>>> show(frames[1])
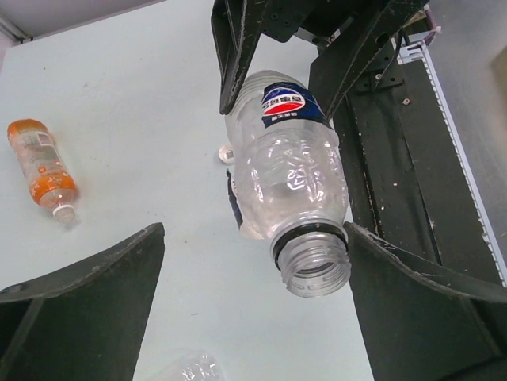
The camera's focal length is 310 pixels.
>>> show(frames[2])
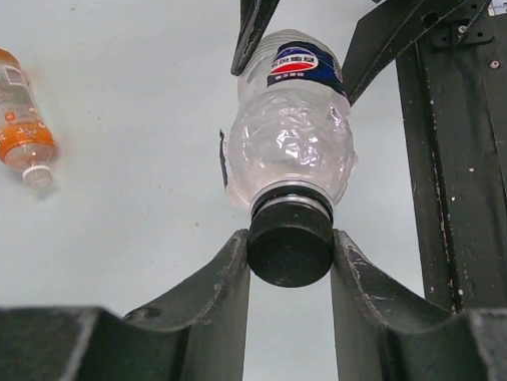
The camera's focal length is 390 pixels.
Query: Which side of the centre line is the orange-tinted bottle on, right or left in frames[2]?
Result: Left.
